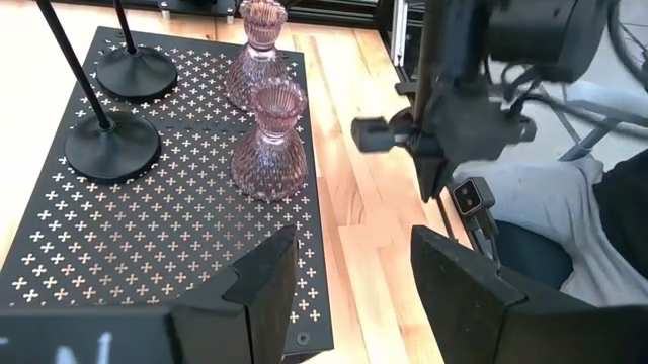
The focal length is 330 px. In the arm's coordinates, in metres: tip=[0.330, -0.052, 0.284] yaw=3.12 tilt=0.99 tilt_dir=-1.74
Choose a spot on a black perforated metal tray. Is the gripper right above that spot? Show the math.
Black perforated metal tray: pixel (153, 243)
Going straight down, the gripper lands at: (297, 335)
Error right in the image ≈ -0.111 m
Error up in the image ≈ 0.059 m
Image right, in the arm's axes = (cos(yaw), sin(yaw)) = (cos(3.12), sin(3.12)) = (-1.000, 0.022)
Image up, in the arm's axes = (-sin(yaw), cos(yaw)) = (-0.022, -1.000)
Move = error right * image right + error up * image up = -0.111 * (-1.000, 0.022) + 0.059 * (-0.022, -1.000) = (0.110, -0.061) m
Goal = tip + move = (0.330, -0.052) + (0.110, -0.061) = (0.440, -0.113) m
Length of the move = sqrt(0.110^2 + (-0.061)^2) = 0.126 m
Lined up (within 0.02 m)? 0.126 >= 0.02, so no
